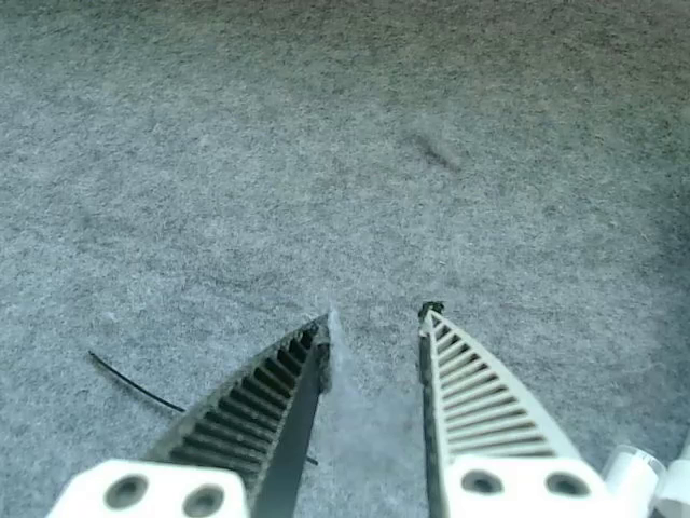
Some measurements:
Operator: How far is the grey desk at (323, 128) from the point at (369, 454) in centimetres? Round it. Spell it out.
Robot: Seventeen centimetres
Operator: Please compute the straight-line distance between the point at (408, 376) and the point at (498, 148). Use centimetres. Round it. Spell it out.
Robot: Fourteen centimetres
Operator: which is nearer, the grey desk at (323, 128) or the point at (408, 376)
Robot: The point at (408, 376)
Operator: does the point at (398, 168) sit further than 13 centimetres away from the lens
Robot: Yes
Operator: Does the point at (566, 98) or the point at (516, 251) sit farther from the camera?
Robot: The point at (566, 98)
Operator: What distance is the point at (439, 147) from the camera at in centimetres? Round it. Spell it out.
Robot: Twenty-six centimetres
